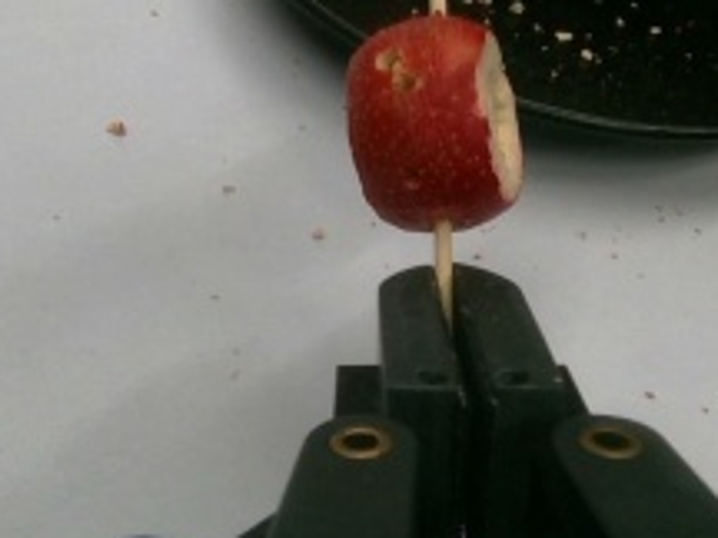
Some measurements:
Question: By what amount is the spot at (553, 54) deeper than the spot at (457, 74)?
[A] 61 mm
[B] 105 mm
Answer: [B] 105 mm

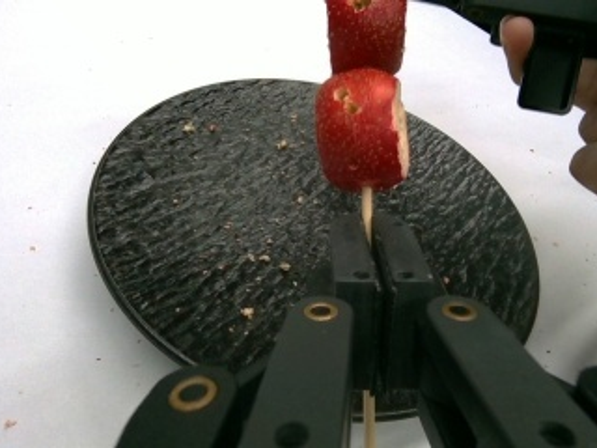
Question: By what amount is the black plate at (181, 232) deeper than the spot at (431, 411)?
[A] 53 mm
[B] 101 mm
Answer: [B] 101 mm

